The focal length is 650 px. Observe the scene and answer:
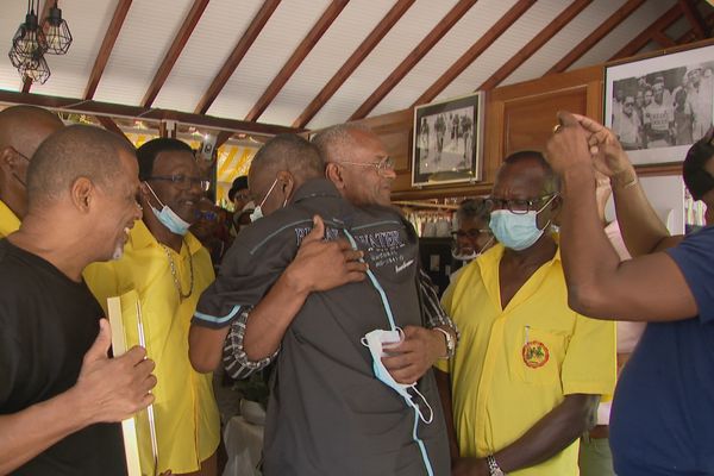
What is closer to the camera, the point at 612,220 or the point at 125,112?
the point at 612,220

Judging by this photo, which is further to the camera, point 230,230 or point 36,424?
point 230,230

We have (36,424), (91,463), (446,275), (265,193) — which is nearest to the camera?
(36,424)

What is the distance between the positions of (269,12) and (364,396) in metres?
6.37

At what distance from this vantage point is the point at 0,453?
3.30 ft

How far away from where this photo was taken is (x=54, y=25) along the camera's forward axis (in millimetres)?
4637

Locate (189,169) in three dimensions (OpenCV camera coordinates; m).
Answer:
(-0.57, -0.23, 2.20)

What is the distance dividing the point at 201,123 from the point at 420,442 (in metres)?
7.37

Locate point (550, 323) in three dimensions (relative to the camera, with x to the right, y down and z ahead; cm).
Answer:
(55, 24, 185)

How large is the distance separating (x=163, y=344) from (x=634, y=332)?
164cm

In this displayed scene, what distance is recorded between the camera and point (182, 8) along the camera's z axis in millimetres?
6984

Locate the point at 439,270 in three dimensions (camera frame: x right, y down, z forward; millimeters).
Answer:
(545, 216, 4281)

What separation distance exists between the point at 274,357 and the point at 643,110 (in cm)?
250

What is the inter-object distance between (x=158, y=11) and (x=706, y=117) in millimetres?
5727

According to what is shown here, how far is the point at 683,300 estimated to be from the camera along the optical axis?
1164 millimetres

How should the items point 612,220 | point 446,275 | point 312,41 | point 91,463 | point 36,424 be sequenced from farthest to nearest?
point 312,41
point 446,275
point 612,220
point 91,463
point 36,424

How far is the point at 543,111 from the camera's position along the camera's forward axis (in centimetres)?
369

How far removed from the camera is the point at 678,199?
9.87 feet

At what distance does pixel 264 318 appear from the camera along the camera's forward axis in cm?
141

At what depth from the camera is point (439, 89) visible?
9.01 metres

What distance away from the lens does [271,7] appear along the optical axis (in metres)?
7.03

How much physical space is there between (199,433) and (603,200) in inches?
73.5

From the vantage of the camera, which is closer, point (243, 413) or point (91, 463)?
point (91, 463)
